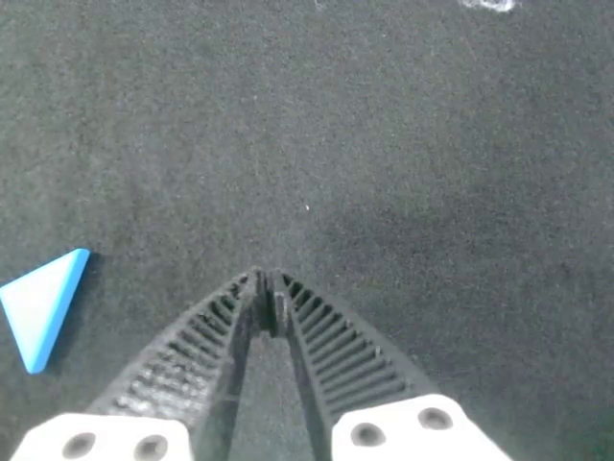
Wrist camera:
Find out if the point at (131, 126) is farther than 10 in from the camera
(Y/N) N
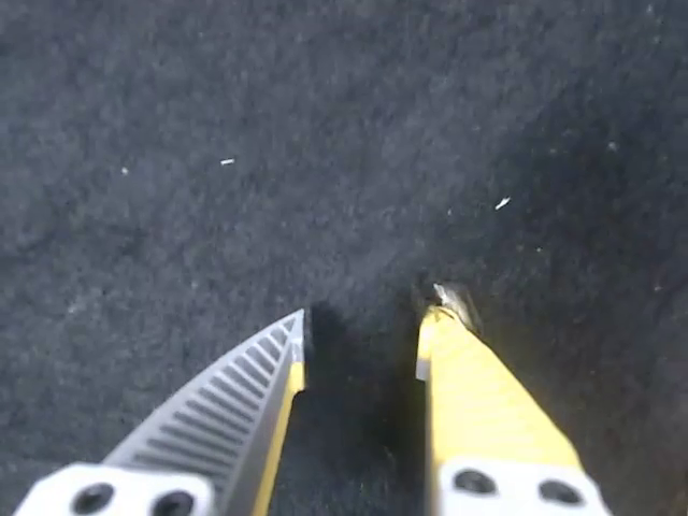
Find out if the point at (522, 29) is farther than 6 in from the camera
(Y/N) N
